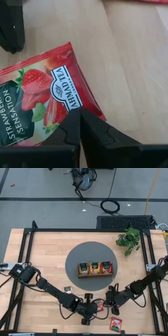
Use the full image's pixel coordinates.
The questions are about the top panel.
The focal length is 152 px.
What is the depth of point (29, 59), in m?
0.11
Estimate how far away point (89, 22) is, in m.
0.13
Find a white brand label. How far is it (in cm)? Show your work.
Location: (65, 96)
Edges: (51, 94), (74, 84)
Apparent size = √((74 - 51)² + (94 - 84)²) = 25 px
Actual size ≈ 1.7 cm
Distance from the camera = focal length · actual size / apparent size = 152 · 1.7 / 25 = 10.3 cm
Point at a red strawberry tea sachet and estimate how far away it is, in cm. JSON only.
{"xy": [30, 100], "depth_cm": 10.4}
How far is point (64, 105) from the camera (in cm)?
10.3
